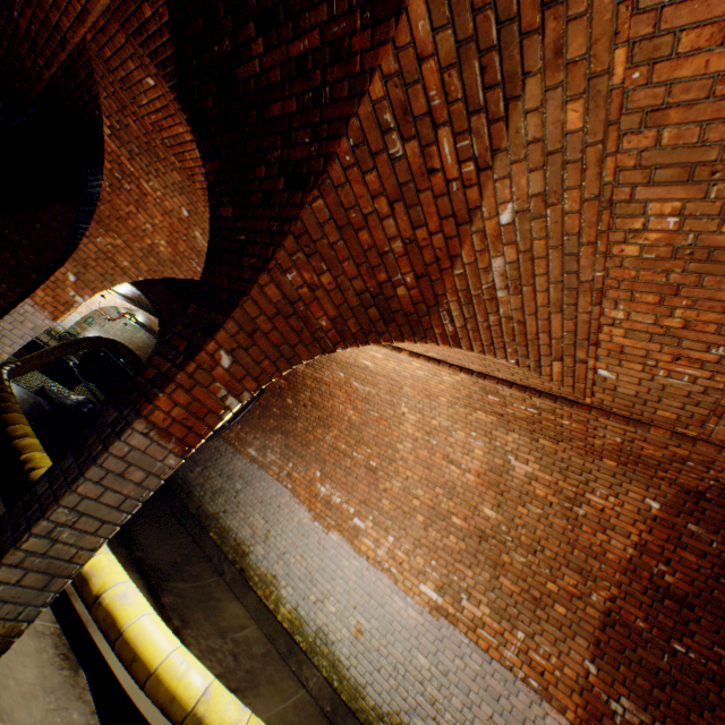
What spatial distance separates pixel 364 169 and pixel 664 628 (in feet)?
18.7

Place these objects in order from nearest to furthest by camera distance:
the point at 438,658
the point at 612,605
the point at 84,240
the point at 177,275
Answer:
the point at 612,605
the point at 438,658
the point at 84,240
the point at 177,275

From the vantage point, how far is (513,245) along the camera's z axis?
250 cm

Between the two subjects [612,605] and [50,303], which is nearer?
[612,605]

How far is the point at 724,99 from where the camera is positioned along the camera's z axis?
1525 millimetres

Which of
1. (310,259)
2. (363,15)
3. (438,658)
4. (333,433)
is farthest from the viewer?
(333,433)

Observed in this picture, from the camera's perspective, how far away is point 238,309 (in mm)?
2471

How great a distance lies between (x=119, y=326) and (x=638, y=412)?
1501 inches

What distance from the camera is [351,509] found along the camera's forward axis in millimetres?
6723

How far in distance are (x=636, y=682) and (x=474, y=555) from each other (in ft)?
6.80

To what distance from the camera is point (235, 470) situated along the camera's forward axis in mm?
8484

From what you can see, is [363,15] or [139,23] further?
[139,23]

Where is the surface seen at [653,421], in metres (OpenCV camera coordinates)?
(2.62, 0.54, 3.27)

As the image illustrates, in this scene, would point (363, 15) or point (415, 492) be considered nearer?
point (363, 15)

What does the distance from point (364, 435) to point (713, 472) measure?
4975mm

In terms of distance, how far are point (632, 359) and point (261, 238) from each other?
2.99 metres

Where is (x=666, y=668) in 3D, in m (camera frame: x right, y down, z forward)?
(3.36, 3.38, 4.00)

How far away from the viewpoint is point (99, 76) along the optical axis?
4.20 meters

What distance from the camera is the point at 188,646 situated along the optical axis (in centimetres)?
489

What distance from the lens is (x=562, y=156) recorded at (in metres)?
2.00

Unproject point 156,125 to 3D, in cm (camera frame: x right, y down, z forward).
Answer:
(-249, -287, 439)

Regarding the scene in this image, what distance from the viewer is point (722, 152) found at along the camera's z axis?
5.42ft

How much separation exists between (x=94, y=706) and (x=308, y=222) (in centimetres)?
450
